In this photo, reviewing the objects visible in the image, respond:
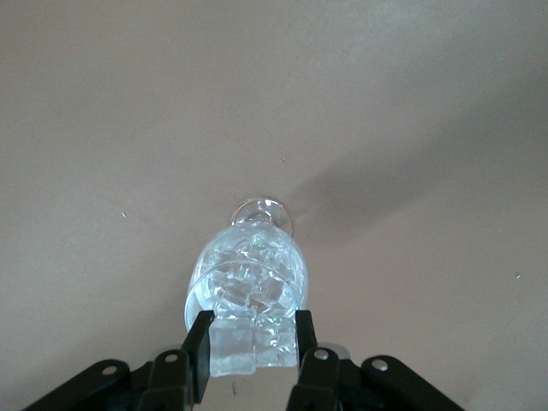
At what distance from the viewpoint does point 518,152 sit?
350 millimetres

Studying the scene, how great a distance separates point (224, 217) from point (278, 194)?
6.6 cm

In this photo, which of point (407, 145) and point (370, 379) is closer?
point (370, 379)

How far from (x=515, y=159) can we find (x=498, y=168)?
19 millimetres

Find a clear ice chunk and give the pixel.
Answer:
(235, 347)

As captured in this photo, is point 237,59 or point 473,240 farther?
point 473,240

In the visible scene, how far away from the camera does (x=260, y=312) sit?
166 millimetres

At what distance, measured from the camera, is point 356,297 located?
38.5cm

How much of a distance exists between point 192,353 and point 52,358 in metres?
0.405

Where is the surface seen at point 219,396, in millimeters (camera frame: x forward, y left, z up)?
(420, 72, -242)

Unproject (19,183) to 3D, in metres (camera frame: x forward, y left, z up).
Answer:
(0.368, 0.288, 0.026)

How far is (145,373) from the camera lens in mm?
113

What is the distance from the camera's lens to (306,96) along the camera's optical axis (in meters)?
0.344

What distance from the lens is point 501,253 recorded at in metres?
0.371

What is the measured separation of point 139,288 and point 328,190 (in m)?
0.247

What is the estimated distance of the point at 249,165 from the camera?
14.12 inches

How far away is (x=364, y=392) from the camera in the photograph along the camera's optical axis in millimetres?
103

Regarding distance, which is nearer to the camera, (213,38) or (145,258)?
(213,38)
